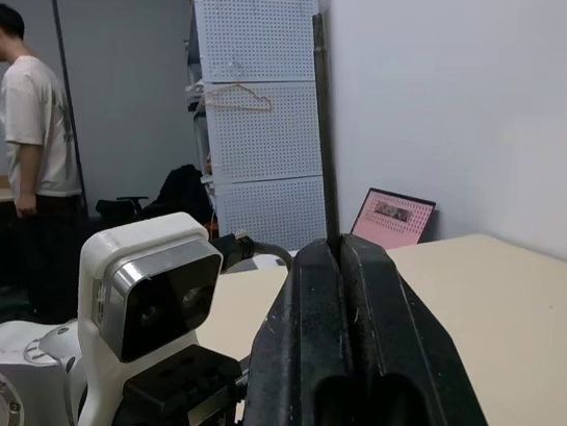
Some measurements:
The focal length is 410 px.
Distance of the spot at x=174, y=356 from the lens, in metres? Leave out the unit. 0.182
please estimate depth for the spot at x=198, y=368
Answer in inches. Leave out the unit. 6.8
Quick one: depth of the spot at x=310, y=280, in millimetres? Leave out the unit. 74
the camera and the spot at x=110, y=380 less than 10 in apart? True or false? True
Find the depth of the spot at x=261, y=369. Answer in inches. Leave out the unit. 2.4
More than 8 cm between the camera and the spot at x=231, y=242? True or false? True
